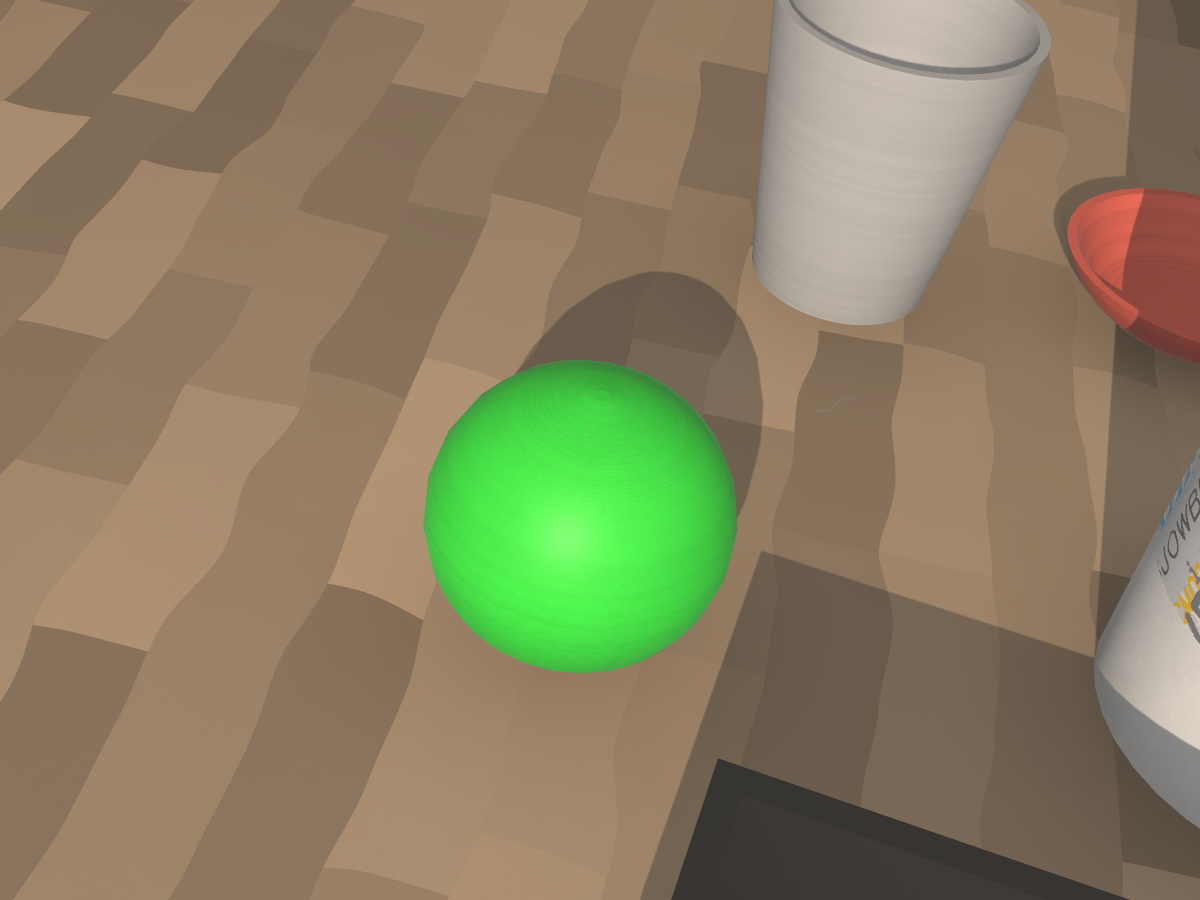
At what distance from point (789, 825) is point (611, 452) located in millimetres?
82

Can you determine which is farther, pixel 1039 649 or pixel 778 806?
pixel 1039 649

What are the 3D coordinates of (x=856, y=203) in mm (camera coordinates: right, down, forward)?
(70, -67, 428)

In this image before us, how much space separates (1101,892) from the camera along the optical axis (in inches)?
9.97

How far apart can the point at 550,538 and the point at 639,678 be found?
59 mm

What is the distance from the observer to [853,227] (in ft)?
1.42

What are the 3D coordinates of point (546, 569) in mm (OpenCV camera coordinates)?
(-10, 23, 304)

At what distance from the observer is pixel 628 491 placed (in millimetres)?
304

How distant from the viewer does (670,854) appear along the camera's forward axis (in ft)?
1.03

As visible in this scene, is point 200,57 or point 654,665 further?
point 200,57

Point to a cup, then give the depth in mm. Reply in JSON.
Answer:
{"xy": [881, 143], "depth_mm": 412}

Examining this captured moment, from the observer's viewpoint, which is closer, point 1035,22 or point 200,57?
point 1035,22

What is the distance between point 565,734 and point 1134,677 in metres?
0.13

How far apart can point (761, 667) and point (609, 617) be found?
0.06 metres

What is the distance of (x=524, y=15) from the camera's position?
0.58 metres

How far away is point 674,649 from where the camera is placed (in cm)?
35.6

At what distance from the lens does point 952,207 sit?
1.428 feet

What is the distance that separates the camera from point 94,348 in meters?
0.41
